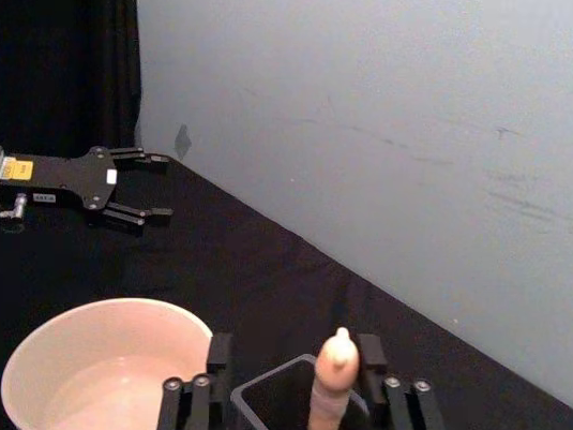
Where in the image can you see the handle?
[332, 384]

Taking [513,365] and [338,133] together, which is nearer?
[513,365]

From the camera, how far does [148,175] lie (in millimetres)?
795

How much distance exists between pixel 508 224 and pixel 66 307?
1.438 ft

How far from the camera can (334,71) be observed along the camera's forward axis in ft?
1.740

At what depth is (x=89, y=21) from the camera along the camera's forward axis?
90.4 centimetres

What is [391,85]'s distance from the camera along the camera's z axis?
0.473 metres

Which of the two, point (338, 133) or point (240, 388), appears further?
point (338, 133)

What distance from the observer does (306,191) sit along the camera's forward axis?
0.609m

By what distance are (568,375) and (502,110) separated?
0.249 meters

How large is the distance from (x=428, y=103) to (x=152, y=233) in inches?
15.32

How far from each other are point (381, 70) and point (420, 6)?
0.074 m

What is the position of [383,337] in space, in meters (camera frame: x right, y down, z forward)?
(0.101, 0.126, 0.438)

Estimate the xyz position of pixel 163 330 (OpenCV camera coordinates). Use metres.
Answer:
(-0.097, 0.091, 0.328)

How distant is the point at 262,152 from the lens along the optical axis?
670mm

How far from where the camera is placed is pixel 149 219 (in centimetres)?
38.2

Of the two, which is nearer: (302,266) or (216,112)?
(302,266)

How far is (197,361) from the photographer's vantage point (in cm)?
30.8
